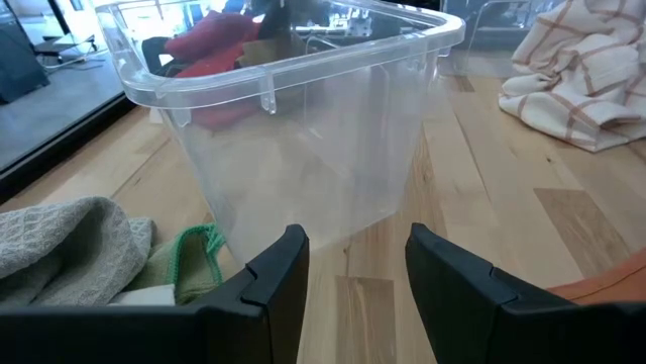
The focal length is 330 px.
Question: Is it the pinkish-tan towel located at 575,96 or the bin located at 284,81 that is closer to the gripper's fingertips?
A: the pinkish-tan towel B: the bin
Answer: B: the bin

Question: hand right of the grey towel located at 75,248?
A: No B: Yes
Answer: B: Yes

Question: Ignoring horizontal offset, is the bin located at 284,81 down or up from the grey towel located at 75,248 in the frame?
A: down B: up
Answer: B: up

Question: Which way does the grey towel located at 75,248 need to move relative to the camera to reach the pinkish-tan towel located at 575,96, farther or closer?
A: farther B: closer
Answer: A: farther

